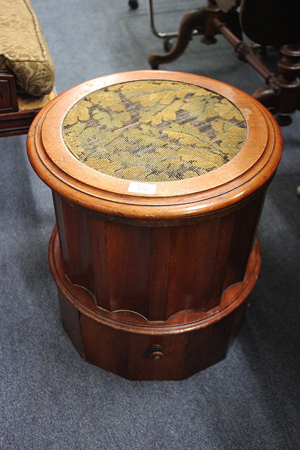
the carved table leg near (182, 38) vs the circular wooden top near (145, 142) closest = The circular wooden top
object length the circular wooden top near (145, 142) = 0.44 meters
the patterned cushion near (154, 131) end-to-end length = 0.33 meters
